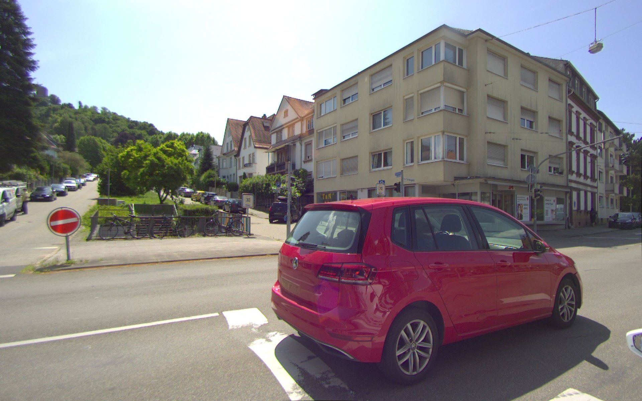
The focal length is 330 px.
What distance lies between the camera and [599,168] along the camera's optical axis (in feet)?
128

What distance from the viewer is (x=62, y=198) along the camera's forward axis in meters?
34.4

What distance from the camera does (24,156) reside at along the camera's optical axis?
36.3 meters

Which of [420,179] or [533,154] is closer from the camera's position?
[420,179]

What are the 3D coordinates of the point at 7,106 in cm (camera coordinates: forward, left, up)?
(3696, 3548, 1045)

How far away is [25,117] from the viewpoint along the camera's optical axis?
3805cm

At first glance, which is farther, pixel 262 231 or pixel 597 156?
pixel 597 156

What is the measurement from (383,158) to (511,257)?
2189 cm

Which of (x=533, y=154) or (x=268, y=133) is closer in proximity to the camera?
(x=533, y=154)

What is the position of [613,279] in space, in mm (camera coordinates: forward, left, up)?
(6928, -6096, -1556)

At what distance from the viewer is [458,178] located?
2031cm

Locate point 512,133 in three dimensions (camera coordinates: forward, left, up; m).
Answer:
(23.30, -13.35, 4.71)

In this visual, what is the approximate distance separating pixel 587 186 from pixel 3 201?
48.2 m

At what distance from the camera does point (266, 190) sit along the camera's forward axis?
35.9m

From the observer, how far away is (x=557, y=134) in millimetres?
27595

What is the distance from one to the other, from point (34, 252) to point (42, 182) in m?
56.0

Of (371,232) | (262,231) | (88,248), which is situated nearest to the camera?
(371,232)

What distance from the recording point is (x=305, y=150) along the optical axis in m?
39.9

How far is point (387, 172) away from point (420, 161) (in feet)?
10.2

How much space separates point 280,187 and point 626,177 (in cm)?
5337

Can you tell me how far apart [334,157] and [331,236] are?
2788 centimetres

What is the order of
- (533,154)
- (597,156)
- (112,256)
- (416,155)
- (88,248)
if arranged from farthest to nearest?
(597,156)
(533,154)
(416,155)
(88,248)
(112,256)

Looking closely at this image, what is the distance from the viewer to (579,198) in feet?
105
